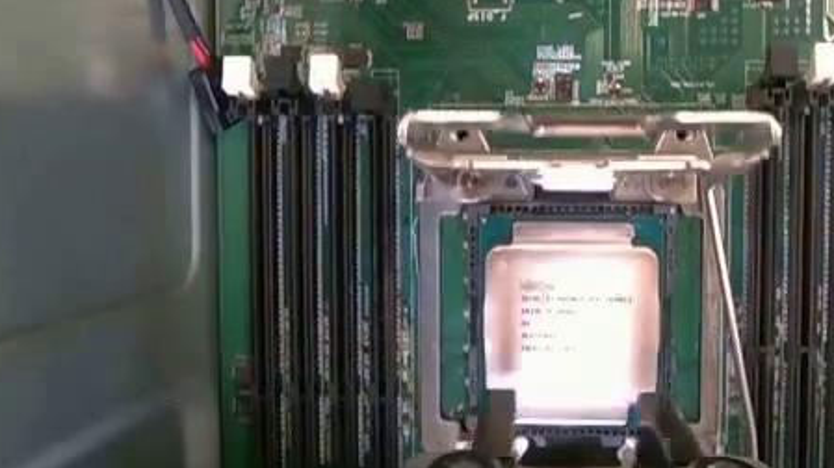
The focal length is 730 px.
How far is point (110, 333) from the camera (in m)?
0.148
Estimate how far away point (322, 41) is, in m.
0.187
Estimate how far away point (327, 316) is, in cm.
18.8
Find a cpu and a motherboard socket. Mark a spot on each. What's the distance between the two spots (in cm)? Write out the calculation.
Cpu: at (574, 327), depth ≈ 17.9 cm
Motherboard socket: at (431, 314), depth ≈ 18.6 cm
Gap across the image ≈ 3.6 cm
Depth gap = 18.6 - 17.9 = 0.7 cm
Straight-line distance = sqrt(gap across the image^2 + depth gap^2) = sqrt(3.6^2 + 0.7^2) = 3.7 cm
